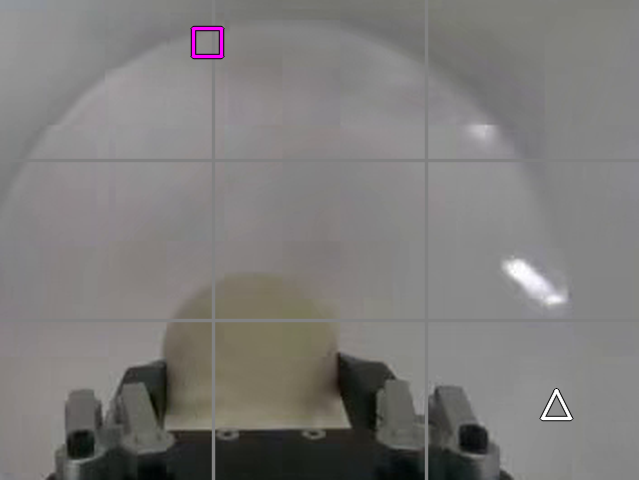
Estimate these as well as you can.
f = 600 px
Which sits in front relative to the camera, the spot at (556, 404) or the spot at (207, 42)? spot at (207, 42)
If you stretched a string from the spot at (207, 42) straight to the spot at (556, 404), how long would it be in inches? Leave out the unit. 11.5
